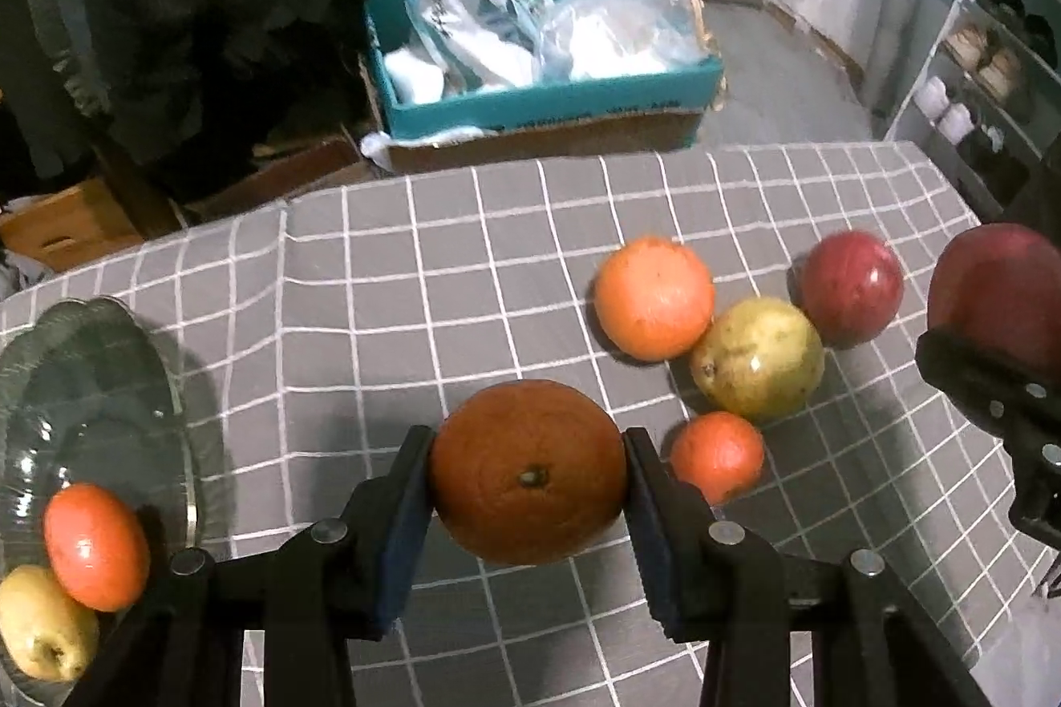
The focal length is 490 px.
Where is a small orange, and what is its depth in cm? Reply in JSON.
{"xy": [654, 292], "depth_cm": 22.8}
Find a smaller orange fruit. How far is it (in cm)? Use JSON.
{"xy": [717, 451], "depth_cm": 20.2}
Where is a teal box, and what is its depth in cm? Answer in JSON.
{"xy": [677, 90], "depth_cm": 46.0}
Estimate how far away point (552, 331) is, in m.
0.269
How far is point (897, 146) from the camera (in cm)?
36.4
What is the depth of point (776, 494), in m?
0.229
